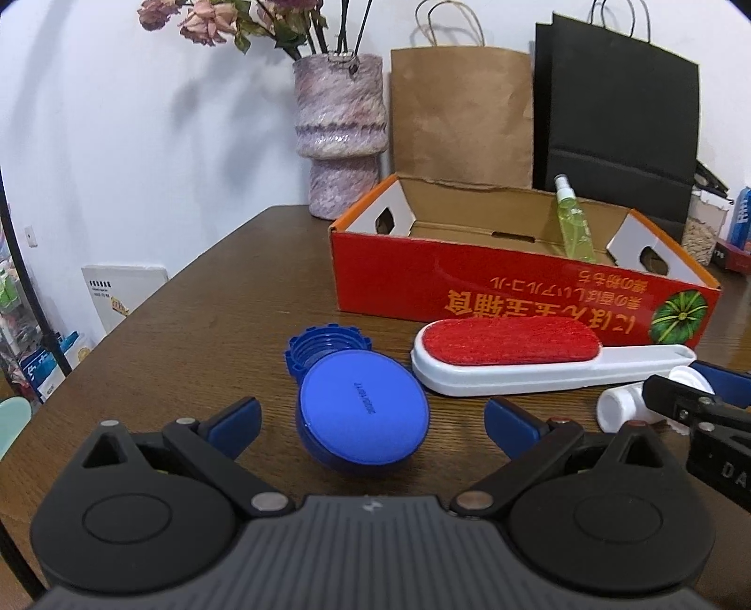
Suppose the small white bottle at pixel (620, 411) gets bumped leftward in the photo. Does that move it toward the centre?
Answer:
Yes
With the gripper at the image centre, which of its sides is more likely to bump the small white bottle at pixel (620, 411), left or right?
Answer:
Right
